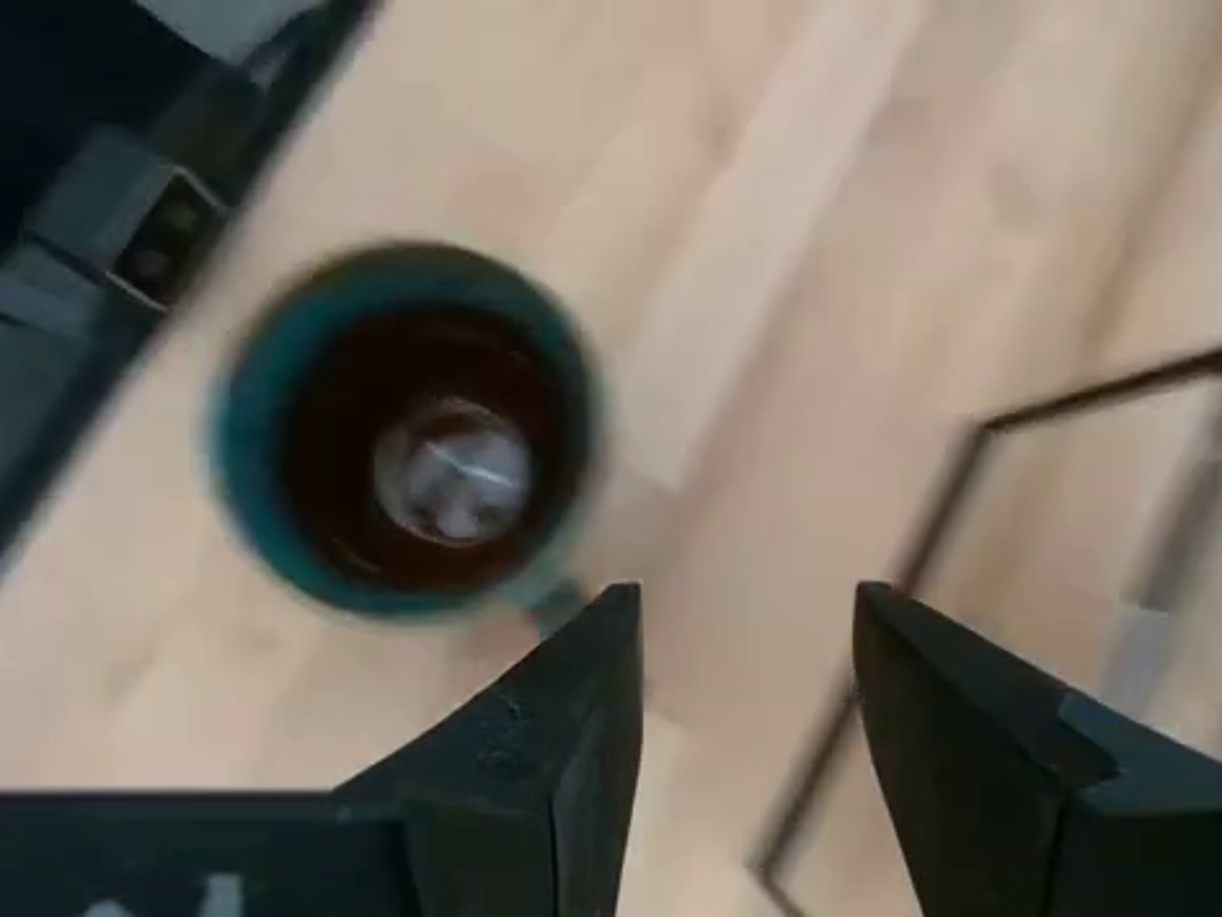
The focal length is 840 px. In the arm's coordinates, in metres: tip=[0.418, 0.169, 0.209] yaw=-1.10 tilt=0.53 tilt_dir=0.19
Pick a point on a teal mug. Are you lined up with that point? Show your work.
Teal mug: at (406, 404)
Where the gripper would land: (617, 599)
Offset right in the image ≈ -0.071 m
Offset up in the image ≈ 0.060 m
Image right, in the arm's axes = (cos(yaw), sin(yaw)) = (cos(-1.10), sin(-1.10)) = (0.454, -0.891)
Image up, in the arm's axes = (-sin(yaw), cos(yaw)) = (0.891, 0.454)
Move = offset right × image right + offset up × image up = -0.071 × (0.454, -0.891) + 0.060 × (0.891, 0.454) = (0.021, 0.091) m
Goal = tip + move = (0.418, 0.169) + (0.021, 0.091) = (0.439, 0.260) m
Distance to move = √(0.021² + 0.091²) = 0.093 m
Lined up (within 0.02 m)? 0.093 ≥ 0.02, so no
